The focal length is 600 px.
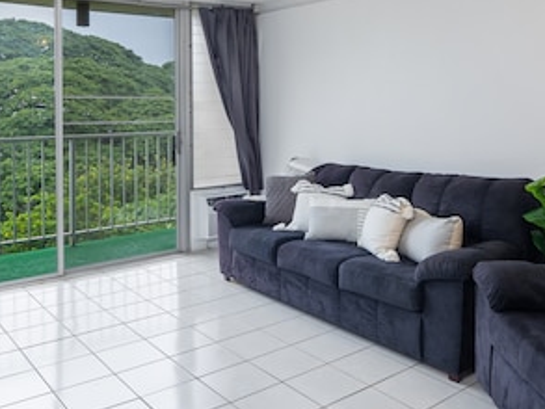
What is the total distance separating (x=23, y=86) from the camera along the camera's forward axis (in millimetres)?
5328

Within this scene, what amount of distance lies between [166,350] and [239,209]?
1482mm

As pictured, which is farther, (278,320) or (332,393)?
(278,320)

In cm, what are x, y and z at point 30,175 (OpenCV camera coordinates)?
(-217, -26, 540)

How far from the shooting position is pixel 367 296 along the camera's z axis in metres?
3.34

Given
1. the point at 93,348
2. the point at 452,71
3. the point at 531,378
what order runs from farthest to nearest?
the point at 452,71, the point at 93,348, the point at 531,378

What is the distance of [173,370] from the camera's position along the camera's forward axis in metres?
3.08

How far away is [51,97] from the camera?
16.1 ft

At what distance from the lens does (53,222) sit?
5205 millimetres

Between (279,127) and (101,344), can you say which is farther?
(279,127)

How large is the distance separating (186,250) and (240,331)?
211cm

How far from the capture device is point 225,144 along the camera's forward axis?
564 centimetres

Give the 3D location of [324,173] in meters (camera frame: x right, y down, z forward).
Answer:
(0.40, -0.24, 4.62)

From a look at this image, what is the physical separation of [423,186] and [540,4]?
4.16ft

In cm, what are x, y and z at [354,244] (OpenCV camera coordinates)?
(53, 26, 384)

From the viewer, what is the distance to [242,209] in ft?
15.0

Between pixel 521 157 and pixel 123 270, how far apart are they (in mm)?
3225

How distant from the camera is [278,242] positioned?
4.06 meters

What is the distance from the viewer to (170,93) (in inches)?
221

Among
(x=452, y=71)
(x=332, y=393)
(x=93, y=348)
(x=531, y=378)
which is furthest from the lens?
(x=452, y=71)

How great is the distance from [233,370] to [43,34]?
3431mm

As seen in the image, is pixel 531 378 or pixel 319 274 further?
pixel 319 274

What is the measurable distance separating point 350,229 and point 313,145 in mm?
1499
